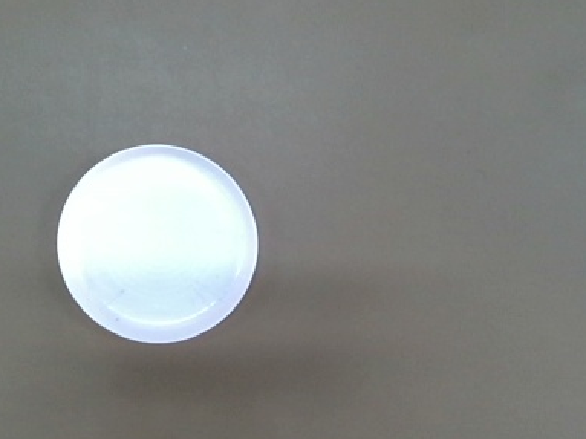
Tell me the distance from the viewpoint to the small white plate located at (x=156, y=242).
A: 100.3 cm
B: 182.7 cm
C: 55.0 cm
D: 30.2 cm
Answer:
C
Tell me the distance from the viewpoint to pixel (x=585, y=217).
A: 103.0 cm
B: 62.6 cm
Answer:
B
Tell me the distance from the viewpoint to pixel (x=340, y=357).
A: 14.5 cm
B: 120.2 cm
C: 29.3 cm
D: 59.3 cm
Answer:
D
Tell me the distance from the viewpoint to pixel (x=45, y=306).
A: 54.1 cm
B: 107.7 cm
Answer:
A
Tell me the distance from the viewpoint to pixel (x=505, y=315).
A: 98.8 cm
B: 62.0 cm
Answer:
B
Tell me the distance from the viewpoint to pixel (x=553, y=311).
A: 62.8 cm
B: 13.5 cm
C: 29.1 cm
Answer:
A
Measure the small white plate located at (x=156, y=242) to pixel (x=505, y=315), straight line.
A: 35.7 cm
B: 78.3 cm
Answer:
A
